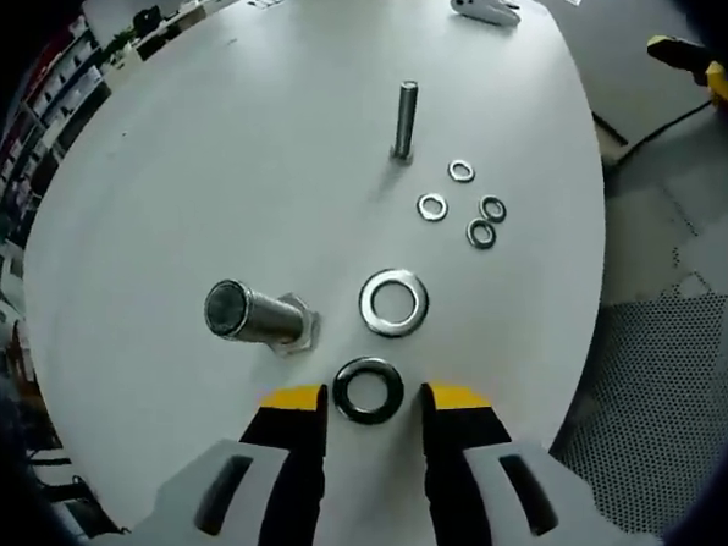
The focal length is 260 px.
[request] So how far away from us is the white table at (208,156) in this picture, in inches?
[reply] 7.0 in from the camera.
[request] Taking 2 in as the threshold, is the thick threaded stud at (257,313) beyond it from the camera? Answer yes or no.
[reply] Yes
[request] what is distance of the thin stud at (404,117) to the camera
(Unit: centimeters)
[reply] Depth: 12.3 cm.
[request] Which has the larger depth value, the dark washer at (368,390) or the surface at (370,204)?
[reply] The surface at (370,204), by depth.
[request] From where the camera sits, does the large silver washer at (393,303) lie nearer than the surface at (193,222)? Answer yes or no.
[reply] Yes
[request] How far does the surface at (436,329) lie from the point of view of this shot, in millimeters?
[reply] About 132 mm.
